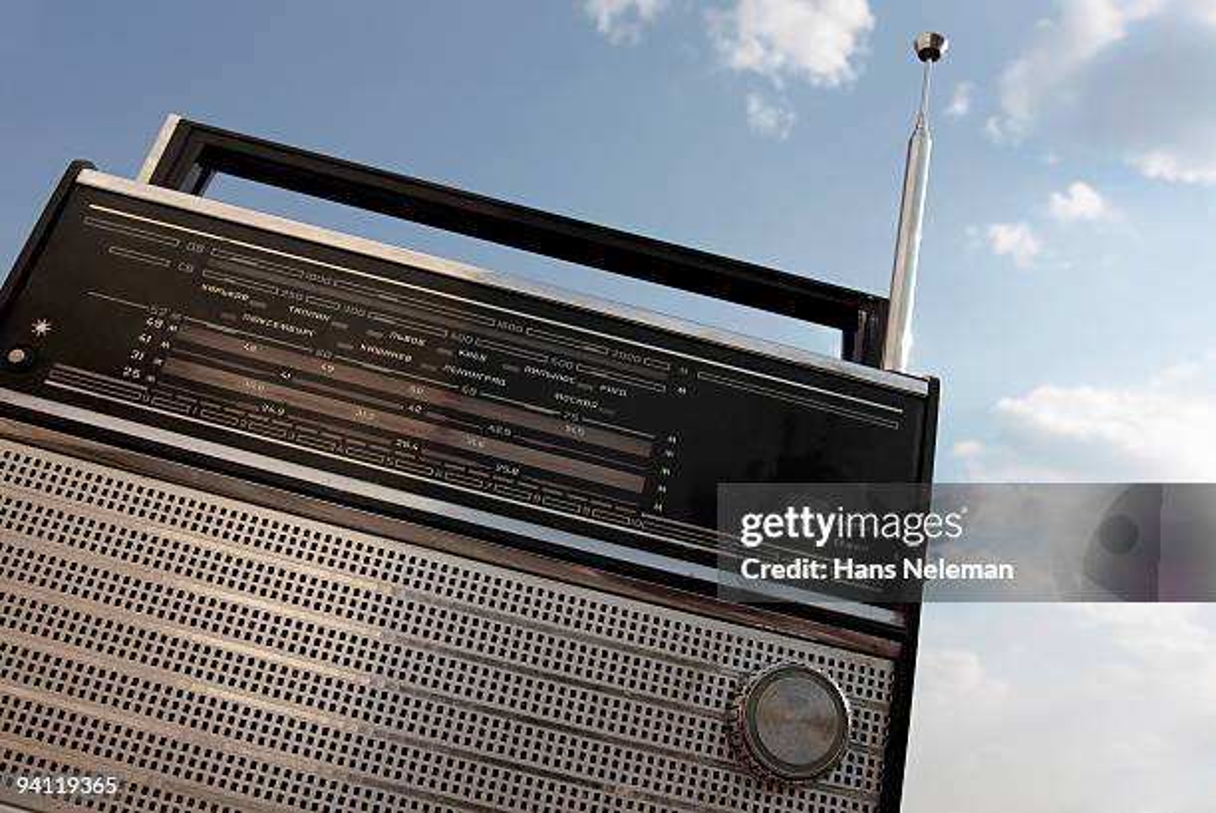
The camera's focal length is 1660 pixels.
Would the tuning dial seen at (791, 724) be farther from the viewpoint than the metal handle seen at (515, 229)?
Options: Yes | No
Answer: No
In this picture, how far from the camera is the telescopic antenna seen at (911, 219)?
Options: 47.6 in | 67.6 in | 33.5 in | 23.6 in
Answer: 23.6 in
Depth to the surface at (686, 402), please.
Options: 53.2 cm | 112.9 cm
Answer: 53.2 cm
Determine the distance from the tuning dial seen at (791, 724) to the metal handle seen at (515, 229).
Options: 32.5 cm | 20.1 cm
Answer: 20.1 cm
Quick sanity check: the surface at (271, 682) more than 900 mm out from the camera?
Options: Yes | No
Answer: No
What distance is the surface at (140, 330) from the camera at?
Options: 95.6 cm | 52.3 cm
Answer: 52.3 cm
